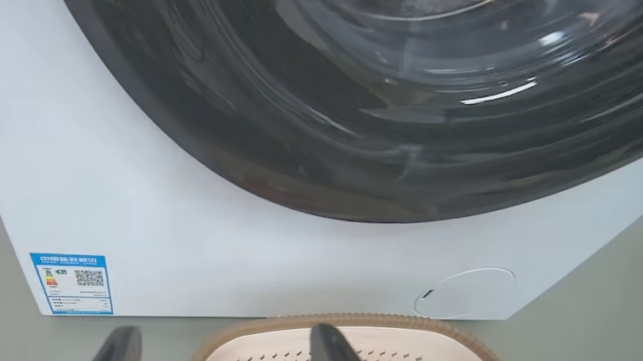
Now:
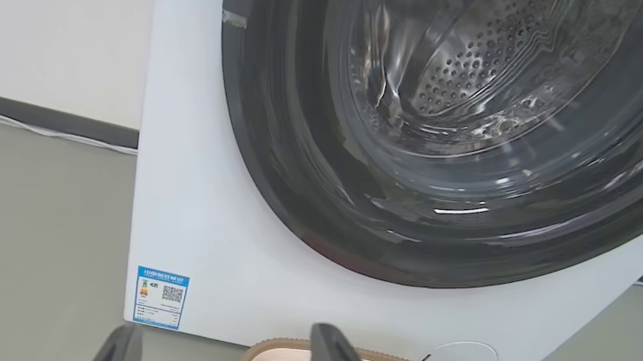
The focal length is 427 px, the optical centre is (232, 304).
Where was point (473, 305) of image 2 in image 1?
[491, 228]
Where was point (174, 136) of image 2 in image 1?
[0, 55]
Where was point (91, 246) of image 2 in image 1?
out of view
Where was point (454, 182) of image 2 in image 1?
[472, 57]
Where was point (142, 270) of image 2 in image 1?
[37, 257]
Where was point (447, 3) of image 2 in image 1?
out of view
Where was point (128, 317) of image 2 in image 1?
[46, 311]
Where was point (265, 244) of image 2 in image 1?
[194, 194]
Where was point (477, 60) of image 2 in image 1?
out of view
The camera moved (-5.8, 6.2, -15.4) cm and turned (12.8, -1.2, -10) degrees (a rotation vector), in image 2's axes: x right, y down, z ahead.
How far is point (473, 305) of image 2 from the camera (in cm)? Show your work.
Same point in image 1: (491, 228)
Lens distortion: small
Corrected for the turn = (491, 228) rotated by (-12.8, 1.2, 10) degrees = (504, 371)
Disparity in y = 371 − 305 = 66 px
Pixels from centre = 371 − 304 = 67 px
Depth = (focal length × move down − pixels from centre × move ahead) ÷ disparity = (427 × 6.2 − 67 × (-15.4)) ÷ 66 = (2647.4 − (-1031.8)) ÷ 66 = 3679.2 ÷ 66 = 55.7 cm
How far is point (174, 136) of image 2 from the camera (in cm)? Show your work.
Same point in image 1: (0, 55)
Lens distortion: small
Corrected for the turn = (0, 55) rotated by (-12.8, 1.2, 10) degrees = (68, 141)
Disparity in x = 68 − 174 = -106 px
Pixels from centre = 68 − 232 = -164 px
Depth = (focal length × move right − pixels from centre × move ahead) ÷ disparity = (427 × (-5.8) − (-164) × (-15.4)) ÷ (-106) = (-2476.6 − 2525.6) ÷ (-106) = -5002.2 ÷ (-106) = 47.2 cm
